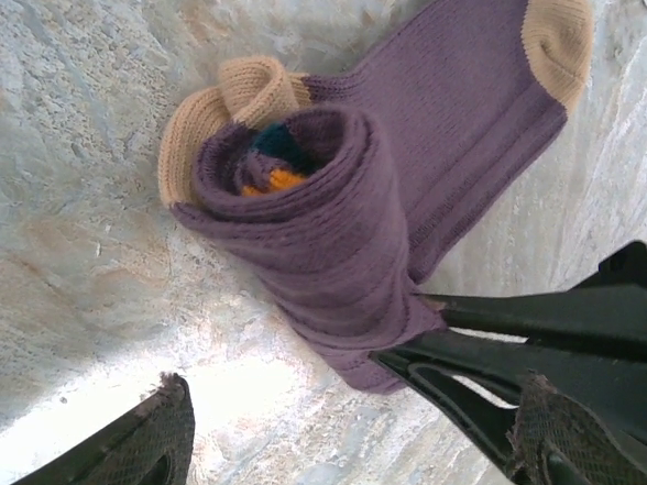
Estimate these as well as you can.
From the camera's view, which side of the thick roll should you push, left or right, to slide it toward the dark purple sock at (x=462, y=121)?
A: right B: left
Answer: B
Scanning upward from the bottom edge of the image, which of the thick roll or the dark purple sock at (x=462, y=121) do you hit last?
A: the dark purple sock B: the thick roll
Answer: A
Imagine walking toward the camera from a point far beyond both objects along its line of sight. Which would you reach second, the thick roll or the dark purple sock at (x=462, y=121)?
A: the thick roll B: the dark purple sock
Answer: A
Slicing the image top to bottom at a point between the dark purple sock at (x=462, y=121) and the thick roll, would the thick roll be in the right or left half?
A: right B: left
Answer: B
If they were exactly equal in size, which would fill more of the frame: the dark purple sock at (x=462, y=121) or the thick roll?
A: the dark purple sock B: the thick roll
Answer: B
